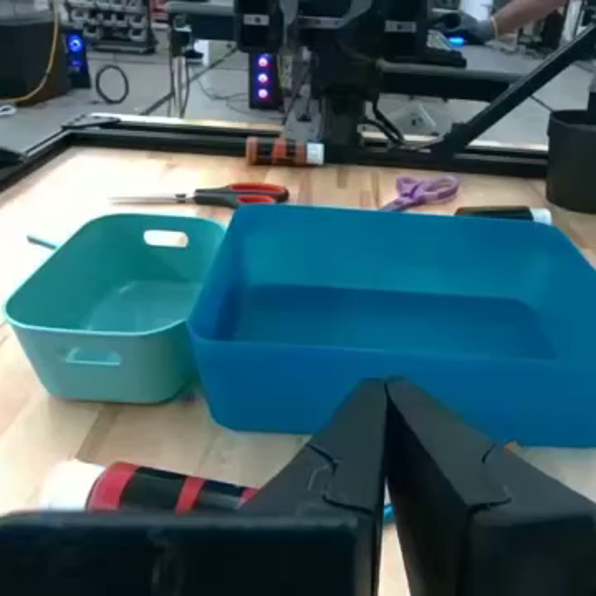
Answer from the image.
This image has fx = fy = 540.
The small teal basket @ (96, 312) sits three hundred thirty-two millimetres from the gripper's fingertips.
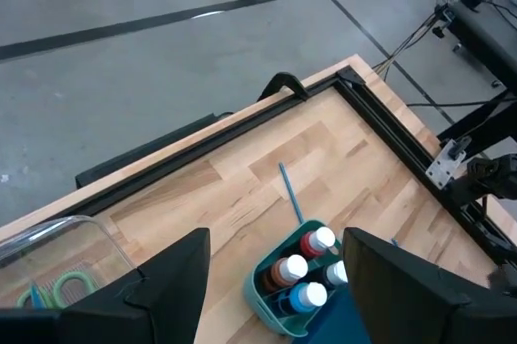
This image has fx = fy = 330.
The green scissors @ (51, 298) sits three hundred forty-five millimetres from the gripper's fingertips.
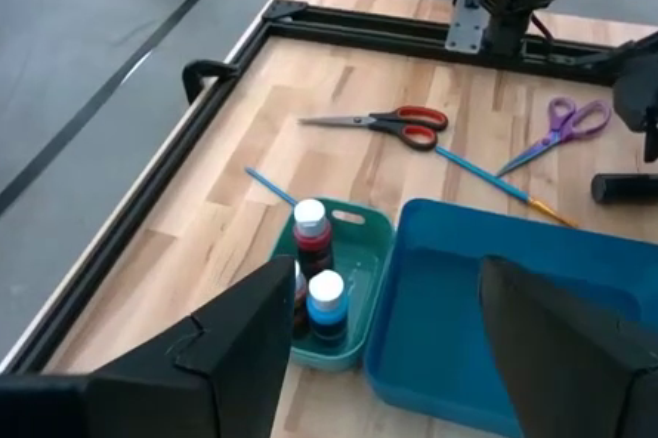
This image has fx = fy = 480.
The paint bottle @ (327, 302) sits two hundred sixty-six millimetres from the gripper's fingertips.
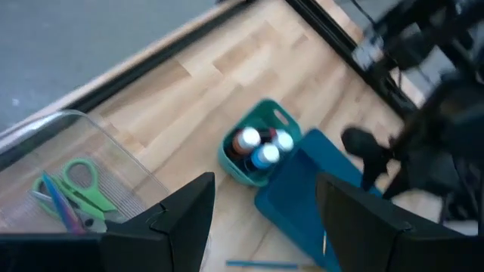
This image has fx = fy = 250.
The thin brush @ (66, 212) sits three hundred twenty-one millimetres from the gripper's fingertips.
